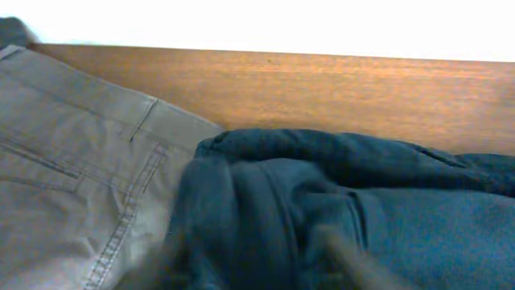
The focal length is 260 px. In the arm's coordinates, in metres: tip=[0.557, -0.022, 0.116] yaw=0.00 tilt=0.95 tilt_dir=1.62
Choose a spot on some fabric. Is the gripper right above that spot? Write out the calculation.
Fabric: at (415, 201)
Going straight down, the gripper lands at: (267, 263)
Error right in the image ≈ 0.110 m
Error up in the image ≈ 0.038 m
Image right, in the arm's axes = (cos(yaw), sin(yaw)) = (cos(0.00), sin(0.00)) = (1.000, 0.000)
Image up, in the arm's axes = (-sin(yaw), cos(yaw)) = (0.000, 1.000)
Move = error right · image right + error up · image up = 0.110 · (1.000, 0.000) + 0.038 · (0.000, 1.000) = (0.110, 0.038) m
Target = tip + move = (0.557, -0.022) + (0.110, 0.038) = (0.667, 0.016) m
Length of the move = √(0.110² + 0.038²) = 0.116 m
Lined up (within 0.02 m)? 0.116 ≥ 0.02, so no
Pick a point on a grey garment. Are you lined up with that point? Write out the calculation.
Grey garment: at (99, 142)
Going straight down, the gripper lands at: (267, 263)
Error right in the image ≈ -0.149 m
Error up in the image ≈ 0.097 m
Image right, in the arm's axes = (cos(yaw), sin(yaw)) = (cos(0.00), sin(0.00)) = (1.000, 0.000)
Image up, in the arm's axes = (-sin(yaw), cos(yaw)) = (0.000, 1.000)
Move = error right · image right + error up · image up = -0.149 · (1.000, 0.000) + 0.097 · (0.000, 1.000) = (-0.149, 0.097) m
Target = tip + move = (0.557, -0.022) + (-0.149, 0.097) = (0.408, 0.075) m
Length of the move = √((-0.149)² + 0.097²) = 0.178 m
Lined up (within 0.02 m)? 0.178 ≥ 0.02, so no
